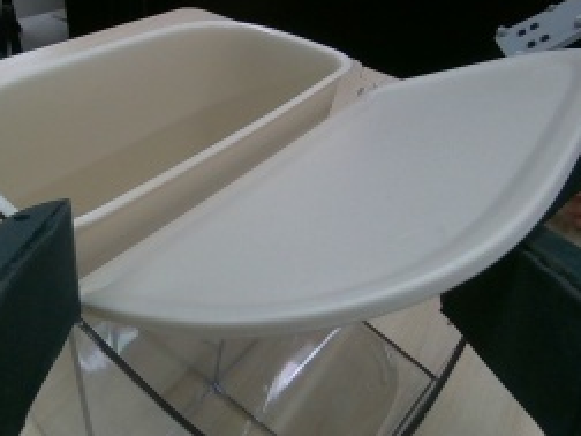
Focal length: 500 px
1. Pixel (448, 421) or pixel (471, 31), farther from camera?
Pixel (471, 31), I'd say.
2. Work out how far pixel (153, 77) is from pixel (293, 349).
They're about 152 mm apart.
3. How far off is pixel (293, 349) from whoever took this picture?
That's 263 mm.
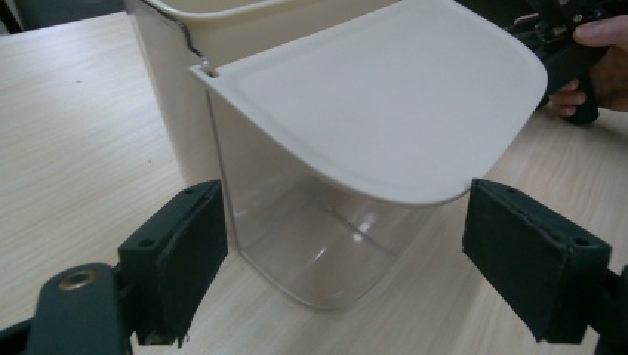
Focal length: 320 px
4. Pixel (239, 62) or pixel (385, 227), farther from camera?
Pixel (385, 227), I'd say.
5. Work out how far pixel (570, 329) is from pixel (193, 269).
They're about 83 mm apart.
6. How far off is pixel (88, 65) from whoever took this picture?
That's 322 mm.
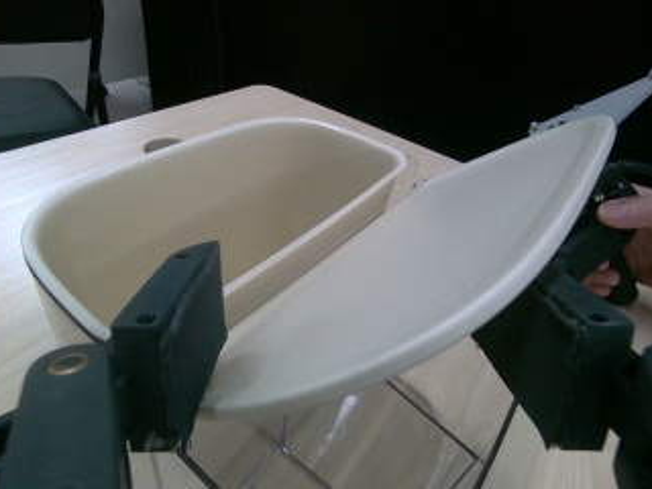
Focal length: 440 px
7. Pixel (51, 188) or pixel (31, 56), farther from camera?
Pixel (31, 56), I'd say.
8. Work out how far pixel (7, 68) is from pixel (265, 62).
They're about 981 mm apart.
9. How far off is pixel (265, 62) from whoever took this picture?
That's 1082 mm.
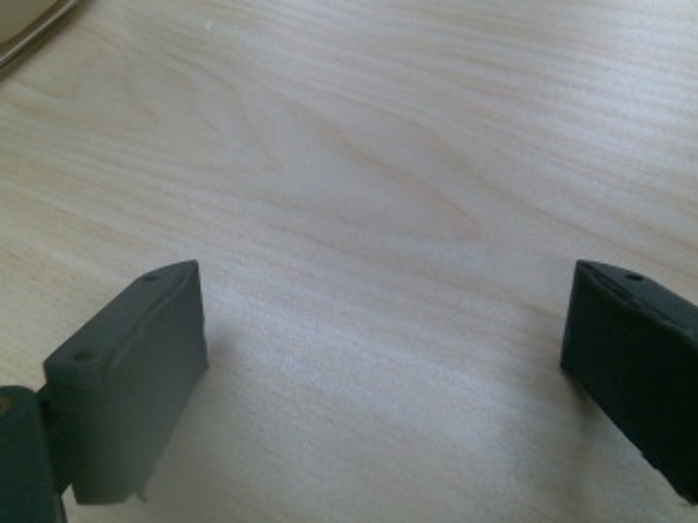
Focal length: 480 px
10. Pixel (190, 290) or pixel (555, 210), farther from camera?
Pixel (555, 210), I'd say.
11. Work out how far pixel (555, 371) is from pixel (42, 249).
They're about 162 mm apart.
12. How far off is pixel (347, 473) from whoever took this picture?
That's 117 mm.
